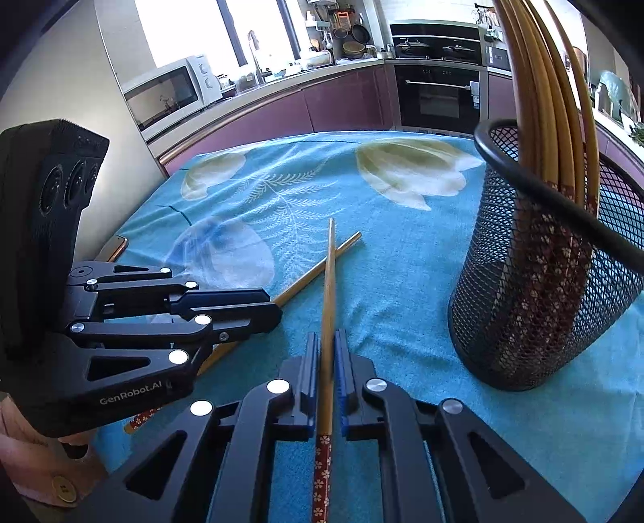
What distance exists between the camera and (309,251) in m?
0.180

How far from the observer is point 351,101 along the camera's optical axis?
1290 mm

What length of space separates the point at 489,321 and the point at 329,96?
1387 millimetres

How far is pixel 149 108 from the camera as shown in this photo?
0.524 metres

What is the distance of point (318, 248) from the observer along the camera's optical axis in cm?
18.0

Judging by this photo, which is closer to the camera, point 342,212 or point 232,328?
point 232,328

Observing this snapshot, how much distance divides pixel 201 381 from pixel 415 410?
0.124m

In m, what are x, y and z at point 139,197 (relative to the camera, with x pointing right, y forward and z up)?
(-0.386, 0.394, 0.171)

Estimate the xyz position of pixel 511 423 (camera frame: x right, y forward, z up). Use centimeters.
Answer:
(9.1, 7.7, -7.0)

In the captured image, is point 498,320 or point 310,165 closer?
point 498,320

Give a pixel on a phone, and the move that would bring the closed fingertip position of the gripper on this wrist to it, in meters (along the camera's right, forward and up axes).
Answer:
(114, 247), offset (-0.317, 0.143, 0.084)

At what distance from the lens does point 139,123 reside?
0.520 metres

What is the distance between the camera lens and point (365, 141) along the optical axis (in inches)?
10.06

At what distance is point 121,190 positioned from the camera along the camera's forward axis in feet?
1.149

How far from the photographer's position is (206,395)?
0.404 feet

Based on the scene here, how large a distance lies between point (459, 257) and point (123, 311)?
8.33 inches

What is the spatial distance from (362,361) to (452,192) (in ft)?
0.568

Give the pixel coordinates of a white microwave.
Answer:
(168, 92)

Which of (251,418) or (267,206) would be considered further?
(267,206)
